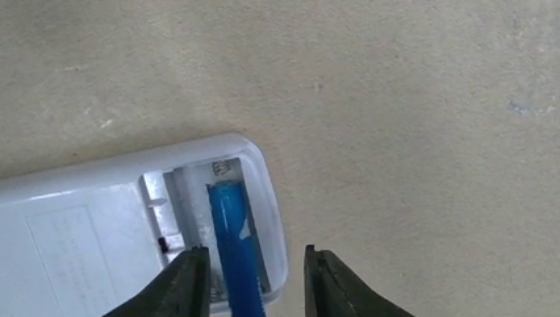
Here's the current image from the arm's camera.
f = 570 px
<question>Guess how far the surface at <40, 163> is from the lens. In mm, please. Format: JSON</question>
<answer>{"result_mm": 173}</answer>
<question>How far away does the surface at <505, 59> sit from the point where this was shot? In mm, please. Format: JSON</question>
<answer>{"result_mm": 168}</answer>
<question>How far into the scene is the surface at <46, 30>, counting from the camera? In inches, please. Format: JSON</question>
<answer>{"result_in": 6.2}</answer>
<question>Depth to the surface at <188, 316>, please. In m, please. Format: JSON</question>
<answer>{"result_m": 0.096}</answer>
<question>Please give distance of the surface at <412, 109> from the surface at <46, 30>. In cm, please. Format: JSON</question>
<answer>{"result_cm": 10.8}</answer>
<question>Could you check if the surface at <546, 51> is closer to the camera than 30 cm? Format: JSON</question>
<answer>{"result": true}</answer>
